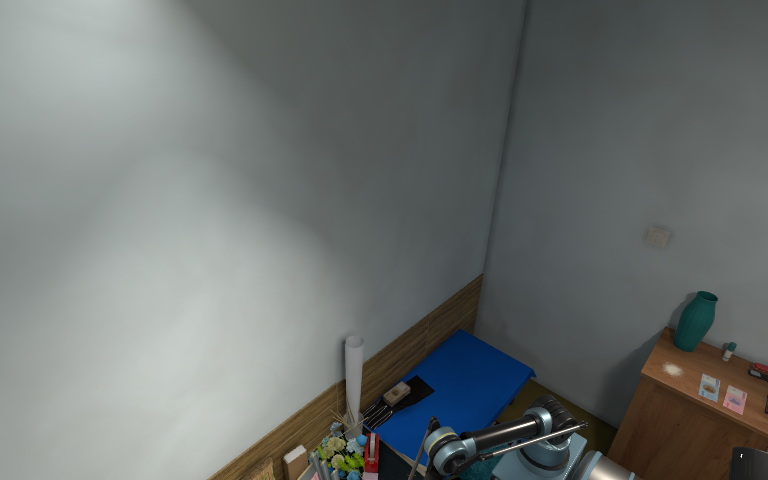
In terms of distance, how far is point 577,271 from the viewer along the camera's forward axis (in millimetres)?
2395

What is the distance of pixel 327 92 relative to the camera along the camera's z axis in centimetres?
138.9

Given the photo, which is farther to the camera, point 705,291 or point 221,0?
point 705,291

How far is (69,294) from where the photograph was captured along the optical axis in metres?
1.032

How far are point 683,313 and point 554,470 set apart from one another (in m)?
0.953

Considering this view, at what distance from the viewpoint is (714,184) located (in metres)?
1.832

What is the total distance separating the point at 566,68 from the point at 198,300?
1898 millimetres

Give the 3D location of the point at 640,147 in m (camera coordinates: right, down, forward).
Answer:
(1.163, -0.420, 1.971)

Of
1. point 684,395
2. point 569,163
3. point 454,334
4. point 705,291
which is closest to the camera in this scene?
point 684,395

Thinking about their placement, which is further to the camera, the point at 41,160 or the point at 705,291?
the point at 705,291

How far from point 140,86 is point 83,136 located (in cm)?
16.5

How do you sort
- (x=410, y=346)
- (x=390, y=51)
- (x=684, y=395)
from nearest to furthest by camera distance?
(x=390, y=51) → (x=684, y=395) → (x=410, y=346)

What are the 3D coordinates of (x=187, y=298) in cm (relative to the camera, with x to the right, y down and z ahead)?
(-57.6, 17.2, 127.5)

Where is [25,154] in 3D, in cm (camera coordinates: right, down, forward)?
(-72.5, -17.3, 87.8)

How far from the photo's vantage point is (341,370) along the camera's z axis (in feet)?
6.620

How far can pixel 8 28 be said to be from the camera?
0.796m

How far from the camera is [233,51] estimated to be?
1118 millimetres

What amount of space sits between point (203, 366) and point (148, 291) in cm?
35.9

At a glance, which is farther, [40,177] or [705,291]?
[705,291]

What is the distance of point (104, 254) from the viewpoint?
1.059m

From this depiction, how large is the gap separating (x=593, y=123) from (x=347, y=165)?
49.91 inches

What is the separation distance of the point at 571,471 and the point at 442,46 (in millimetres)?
1785

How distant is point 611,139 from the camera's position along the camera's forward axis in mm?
2042
